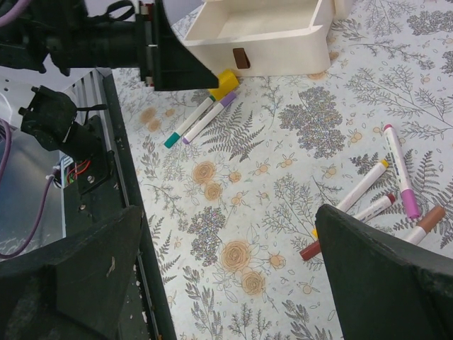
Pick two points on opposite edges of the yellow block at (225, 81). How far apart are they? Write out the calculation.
Physical size ≈ 5.4 cm
Opposite edges: (210, 94), (235, 75)
Size in pixels = √((235 − 210)² + (94 − 75)²) = 31 px
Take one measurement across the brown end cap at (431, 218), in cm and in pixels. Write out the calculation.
Physical size ≈ 3.0 cm
Opposite edges: (423, 228), (442, 207)
Size in pixels = √((442 − 423)² + (228 − 207)²) = 28 px
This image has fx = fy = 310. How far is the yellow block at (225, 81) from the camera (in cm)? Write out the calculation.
Distance from the camera = focal length × physical size / size in pixels = 310 × 5.4 / 31 = 54.0 cm
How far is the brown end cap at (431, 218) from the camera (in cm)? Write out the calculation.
Distance from the camera = focal length × physical size / size in pixels = 310 × 3.0 / 28 = 33.2 cm
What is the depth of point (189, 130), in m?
0.545
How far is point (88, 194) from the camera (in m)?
0.561
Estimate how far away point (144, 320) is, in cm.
39.6
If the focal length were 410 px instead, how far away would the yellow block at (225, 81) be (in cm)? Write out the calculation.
Distance from the camera = focal length × physical size / size in pixels = 410 × 5.4 / 31 = 71.4 cm
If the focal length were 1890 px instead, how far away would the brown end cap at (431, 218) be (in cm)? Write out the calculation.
Distance from the camera = focal length × physical size / size in pixels = 1890 × 3.0 / 28 = 202.5 cm
